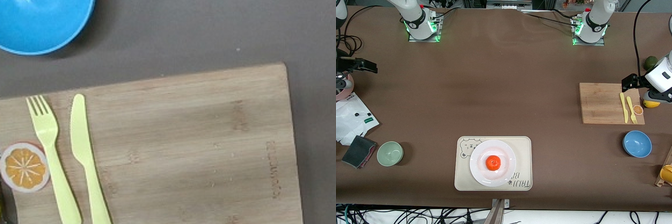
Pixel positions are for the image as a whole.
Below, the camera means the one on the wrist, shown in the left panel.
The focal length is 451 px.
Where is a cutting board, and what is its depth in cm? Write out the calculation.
Position in the image: (190, 168)
Edge pixels: (14, 196), (296, 164)
Apparent size = √((296 - 14)² + (196 - 164)²) = 284 px
True size ≈ 32.4 cm
Depth = focal length × true size / apparent size = 451 × 32.4 / 284 = 51.5 cm
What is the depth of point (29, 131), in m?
0.500
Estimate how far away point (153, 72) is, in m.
0.502
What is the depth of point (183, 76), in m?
0.492
